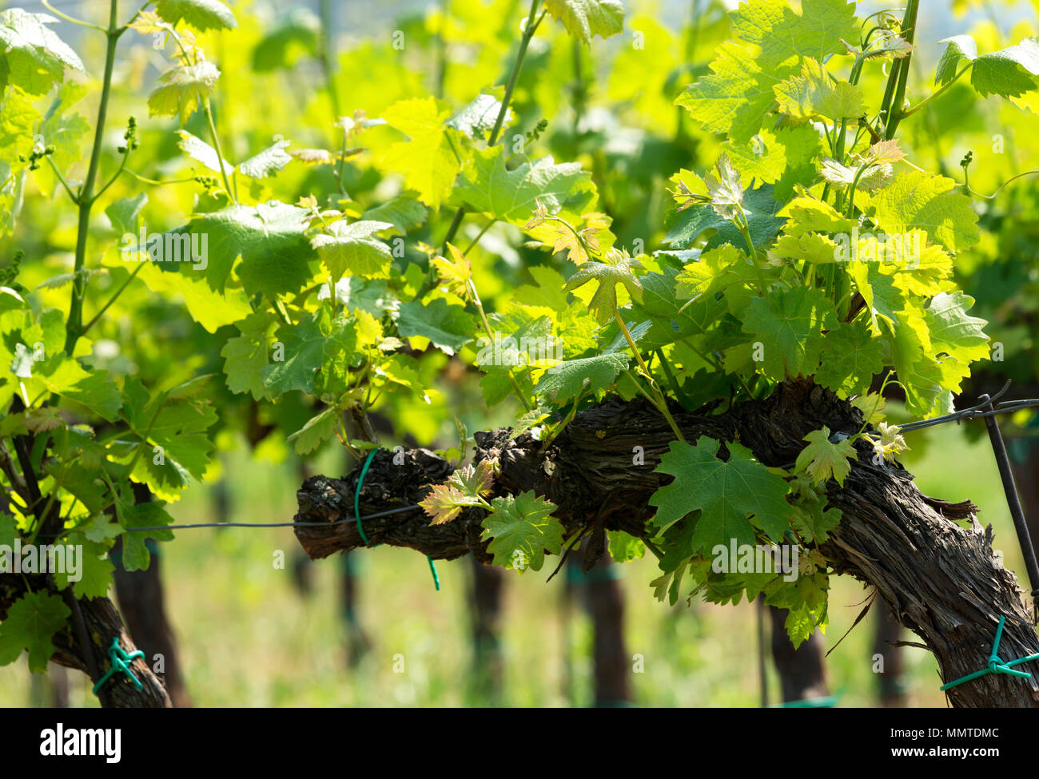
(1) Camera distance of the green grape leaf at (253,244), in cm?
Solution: 103 centimetres or so.
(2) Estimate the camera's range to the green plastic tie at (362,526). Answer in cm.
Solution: Its depth is about 105 centimetres.
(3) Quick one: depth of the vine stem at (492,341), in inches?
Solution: Around 40 inches.
